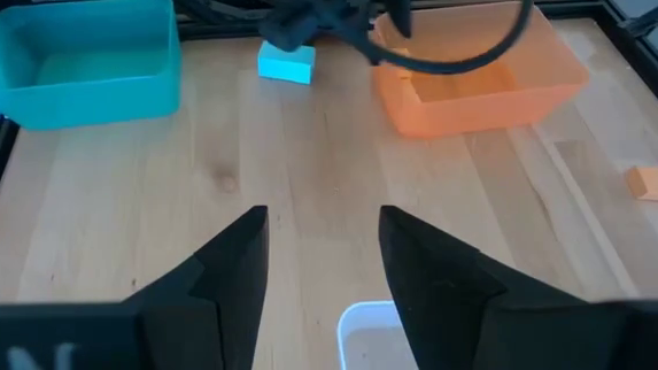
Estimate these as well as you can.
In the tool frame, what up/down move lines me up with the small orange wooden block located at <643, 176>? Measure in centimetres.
Move the gripper 8.3 centimetres down.
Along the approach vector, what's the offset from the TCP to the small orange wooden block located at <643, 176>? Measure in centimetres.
Looks like 23.4 centimetres.
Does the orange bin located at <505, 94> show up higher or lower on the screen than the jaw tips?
The orange bin located at <505, 94> is higher in the 2D image.
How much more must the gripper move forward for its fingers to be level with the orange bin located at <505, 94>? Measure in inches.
10.2 inches from the fingertips.
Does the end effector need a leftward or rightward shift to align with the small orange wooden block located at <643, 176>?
The answer is right.
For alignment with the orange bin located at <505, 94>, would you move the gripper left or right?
Right, as far as I can tell.
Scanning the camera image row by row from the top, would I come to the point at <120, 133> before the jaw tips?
Yes.
